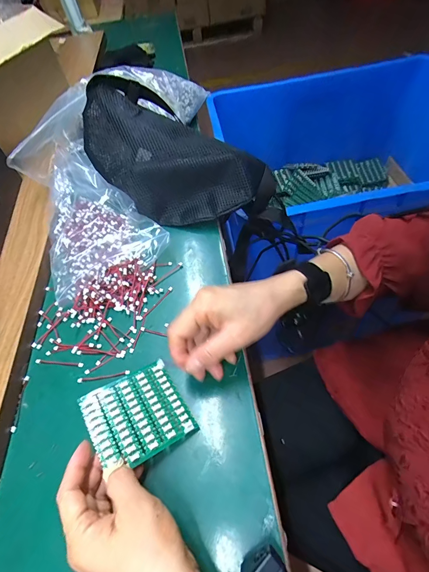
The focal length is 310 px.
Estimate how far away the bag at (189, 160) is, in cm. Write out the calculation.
Edges: (86, 92), (265, 209)
Physical size ≈ 31.0 cm
Size in the image = √((265 - 86)² + (209 - 92)²) = 214 px
Distance from the camera = focal length × physical size / size in the image = 310 × 31.0 / 214 = 44.9 cm
